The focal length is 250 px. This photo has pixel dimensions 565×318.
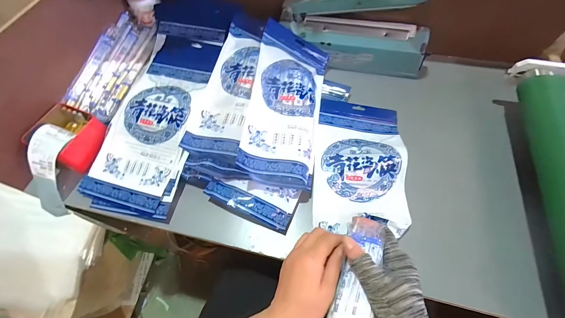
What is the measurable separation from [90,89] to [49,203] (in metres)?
0.237

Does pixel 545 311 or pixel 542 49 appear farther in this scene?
pixel 542 49

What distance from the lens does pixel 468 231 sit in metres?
0.449

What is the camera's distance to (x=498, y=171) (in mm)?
426

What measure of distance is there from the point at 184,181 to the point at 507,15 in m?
0.717

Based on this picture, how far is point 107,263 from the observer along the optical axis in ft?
2.249

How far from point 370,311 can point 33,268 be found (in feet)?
2.593

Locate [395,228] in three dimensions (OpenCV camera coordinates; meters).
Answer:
(0.166, 0.103, 0.373)

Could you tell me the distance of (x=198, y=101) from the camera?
0.458m

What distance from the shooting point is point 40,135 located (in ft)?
1.428

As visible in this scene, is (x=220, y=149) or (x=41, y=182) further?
(x=41, y=182)

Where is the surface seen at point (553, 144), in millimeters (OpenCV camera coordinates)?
(380, -20, 356)

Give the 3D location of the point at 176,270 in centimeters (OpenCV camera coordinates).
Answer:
(-37.5, 39.6, 89.9)

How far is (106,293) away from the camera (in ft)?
2.305

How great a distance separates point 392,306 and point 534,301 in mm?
241

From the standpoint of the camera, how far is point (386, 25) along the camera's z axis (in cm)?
48.7

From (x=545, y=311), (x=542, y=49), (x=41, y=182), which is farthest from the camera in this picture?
(x=542, y=49)

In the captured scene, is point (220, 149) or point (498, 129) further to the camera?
point (498, 129)

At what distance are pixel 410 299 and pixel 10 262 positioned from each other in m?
0.880

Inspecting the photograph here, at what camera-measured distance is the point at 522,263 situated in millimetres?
368

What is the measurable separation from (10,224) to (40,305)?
22.2 centimetres

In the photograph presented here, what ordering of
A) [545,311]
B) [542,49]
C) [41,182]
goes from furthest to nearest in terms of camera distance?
[542,49]
[41,182]
[545,311]

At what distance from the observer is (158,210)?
1.350ft
